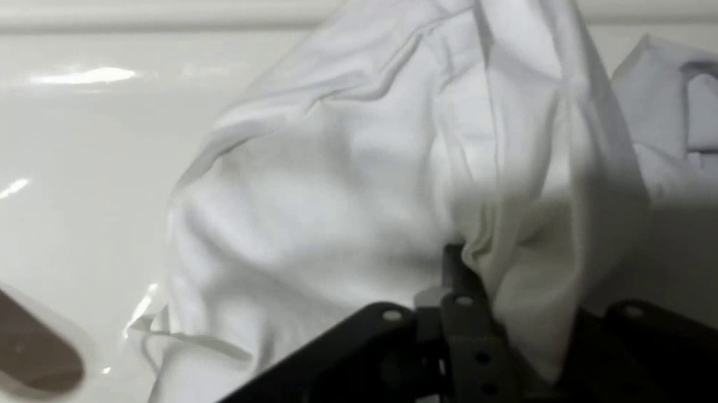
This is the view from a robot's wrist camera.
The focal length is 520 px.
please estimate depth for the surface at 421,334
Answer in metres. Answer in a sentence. The estimated depth of the surface at 421,334 from the camera is 0.115 m.
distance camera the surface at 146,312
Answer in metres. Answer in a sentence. By my estimate, the surface at 146,312 is 0.252 m from the camera.
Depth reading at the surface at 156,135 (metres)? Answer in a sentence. From where the picture was taken, the surface at 156,135 is about 0.229 m away.
